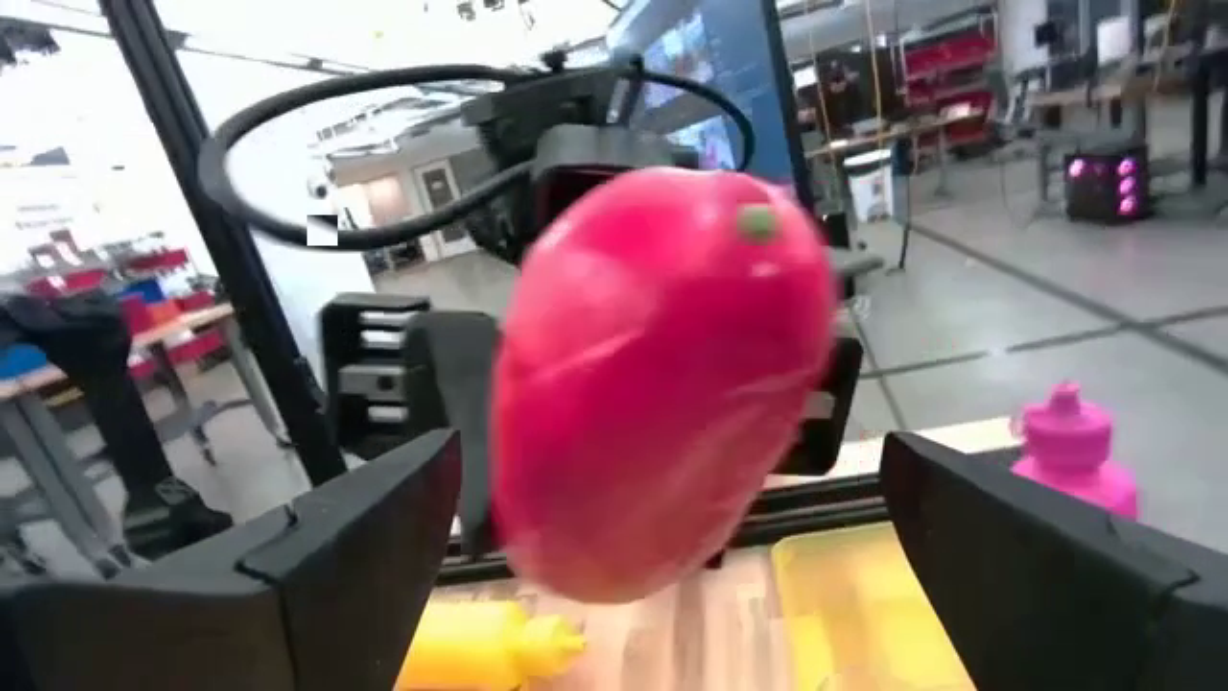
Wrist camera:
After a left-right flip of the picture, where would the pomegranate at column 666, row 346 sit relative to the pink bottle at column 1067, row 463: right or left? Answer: right
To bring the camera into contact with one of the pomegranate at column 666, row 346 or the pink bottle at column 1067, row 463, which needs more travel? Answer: the pink bottle
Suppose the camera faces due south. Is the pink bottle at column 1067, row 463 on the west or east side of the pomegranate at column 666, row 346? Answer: west
